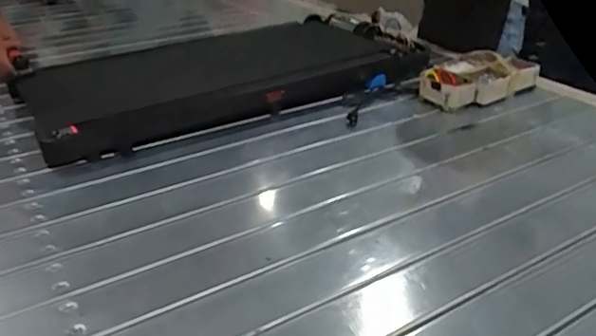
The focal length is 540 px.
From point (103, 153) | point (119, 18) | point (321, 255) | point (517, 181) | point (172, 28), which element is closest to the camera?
point (321, 255)

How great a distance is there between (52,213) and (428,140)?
2.649ft

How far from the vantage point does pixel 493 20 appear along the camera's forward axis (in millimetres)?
1720

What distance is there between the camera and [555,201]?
3.224 ft

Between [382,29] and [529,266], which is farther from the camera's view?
[382,29]

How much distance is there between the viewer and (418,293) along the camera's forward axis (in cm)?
76.9

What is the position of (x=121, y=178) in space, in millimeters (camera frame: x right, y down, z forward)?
(-352, 22, 1072)

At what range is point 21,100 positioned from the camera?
1.47m

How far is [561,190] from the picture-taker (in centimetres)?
101.7

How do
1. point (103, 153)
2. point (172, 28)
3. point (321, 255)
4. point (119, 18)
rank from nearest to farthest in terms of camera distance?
1. point (321, 255)
2. point (103, 153)
3. point (172, 28)
4. point (119, 18)

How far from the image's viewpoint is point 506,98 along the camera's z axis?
1.42 metres

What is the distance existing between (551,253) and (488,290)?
0.498ft

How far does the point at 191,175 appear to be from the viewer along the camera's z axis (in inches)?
42.39

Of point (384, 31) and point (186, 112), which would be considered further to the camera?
point (384, 31)

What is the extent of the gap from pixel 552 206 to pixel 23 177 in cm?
102.1

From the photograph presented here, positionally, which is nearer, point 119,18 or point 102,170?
point 102,170

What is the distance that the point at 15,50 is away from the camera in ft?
5.18

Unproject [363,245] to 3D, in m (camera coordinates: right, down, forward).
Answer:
(0.108, 0.126, 0.874)

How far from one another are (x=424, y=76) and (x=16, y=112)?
1050mm

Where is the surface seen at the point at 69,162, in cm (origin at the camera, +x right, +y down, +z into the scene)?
(-47.9, -1.1, 112.3)

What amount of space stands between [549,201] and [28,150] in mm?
1078

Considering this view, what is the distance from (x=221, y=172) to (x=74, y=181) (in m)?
0.29

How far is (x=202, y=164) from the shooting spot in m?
1.11
